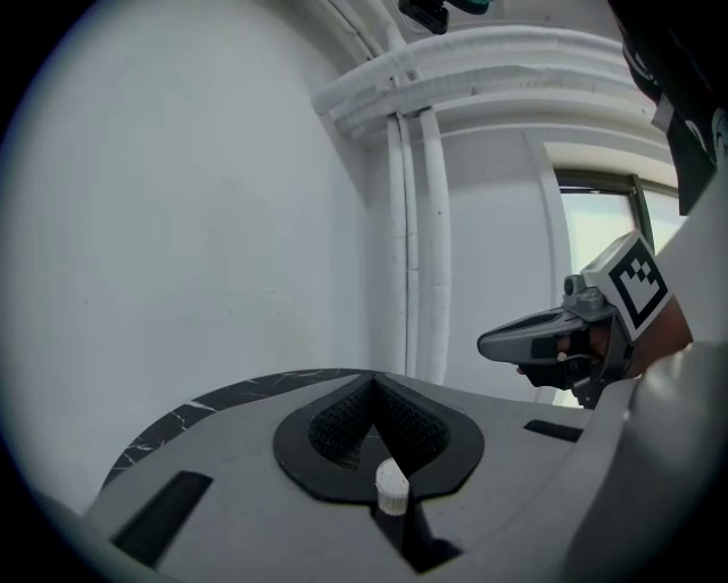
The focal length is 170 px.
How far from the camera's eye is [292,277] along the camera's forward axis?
631mm

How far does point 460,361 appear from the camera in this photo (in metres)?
0.81

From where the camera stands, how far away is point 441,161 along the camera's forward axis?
647mm

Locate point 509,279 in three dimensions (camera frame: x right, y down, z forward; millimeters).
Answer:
(692, -56, 686)

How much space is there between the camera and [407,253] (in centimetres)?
74.4

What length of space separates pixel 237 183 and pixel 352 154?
772 mm

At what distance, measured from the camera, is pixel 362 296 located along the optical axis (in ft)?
3.32

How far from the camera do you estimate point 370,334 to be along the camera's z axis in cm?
102.7

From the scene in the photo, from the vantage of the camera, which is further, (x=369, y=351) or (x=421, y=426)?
(x=369, y=351)

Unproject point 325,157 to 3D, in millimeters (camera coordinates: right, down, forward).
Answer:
(-199, -676, 731)

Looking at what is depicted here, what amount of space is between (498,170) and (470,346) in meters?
0.94

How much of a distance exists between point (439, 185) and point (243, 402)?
41.03 inches

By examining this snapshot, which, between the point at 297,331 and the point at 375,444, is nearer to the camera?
the point at 375,444

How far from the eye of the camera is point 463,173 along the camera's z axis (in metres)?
0.75

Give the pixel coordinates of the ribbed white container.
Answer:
(390, 489)

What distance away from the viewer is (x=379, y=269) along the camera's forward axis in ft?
3.22

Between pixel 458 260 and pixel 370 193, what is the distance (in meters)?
0.68

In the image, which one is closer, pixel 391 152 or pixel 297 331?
pixel 297 331
